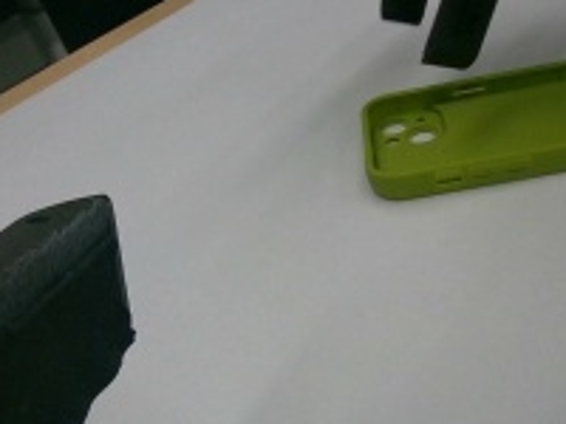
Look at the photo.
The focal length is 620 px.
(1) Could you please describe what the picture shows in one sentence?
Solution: The picture shows an empty green phone case with camera cutouts lying on a white surface with a tan edge, with dark gripper parts visible at the left and top.
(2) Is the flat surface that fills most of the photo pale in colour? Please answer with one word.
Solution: Yes
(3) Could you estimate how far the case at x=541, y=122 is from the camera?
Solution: Close to 280mm.
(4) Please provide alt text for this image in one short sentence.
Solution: A green phone case lies on a white surface near dark gripper parts.
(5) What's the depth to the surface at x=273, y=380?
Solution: The camera is 206mm from the surface at x=273, y=380.
